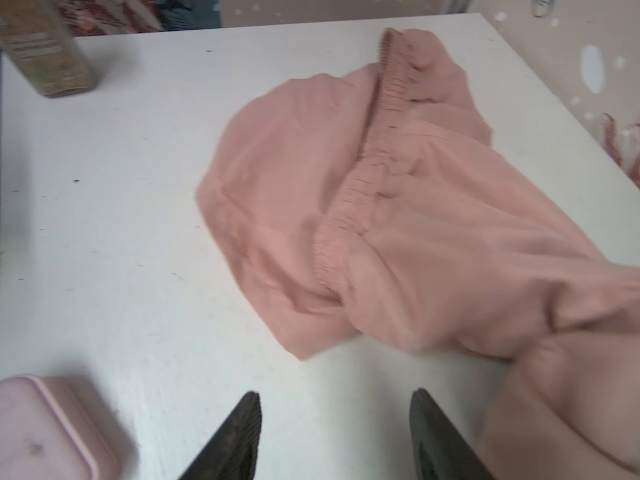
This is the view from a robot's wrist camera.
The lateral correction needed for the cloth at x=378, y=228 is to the right.
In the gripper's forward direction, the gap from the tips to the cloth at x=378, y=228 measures 13.9 cm.
